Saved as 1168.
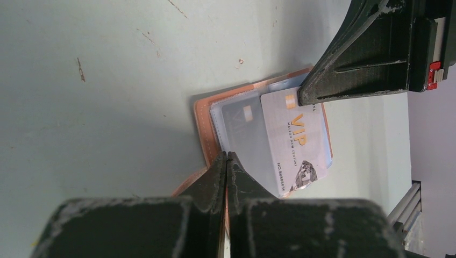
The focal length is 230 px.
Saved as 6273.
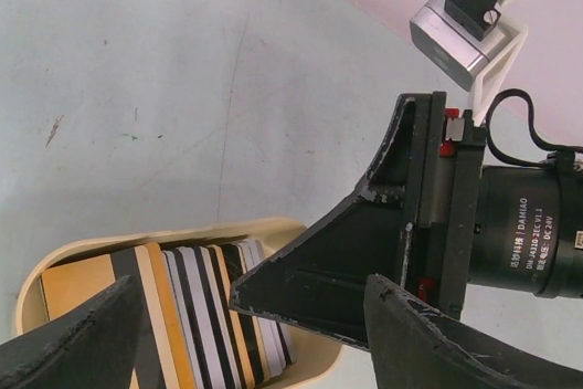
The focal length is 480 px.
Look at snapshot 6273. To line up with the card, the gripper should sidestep left.
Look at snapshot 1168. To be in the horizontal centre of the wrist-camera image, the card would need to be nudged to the left.
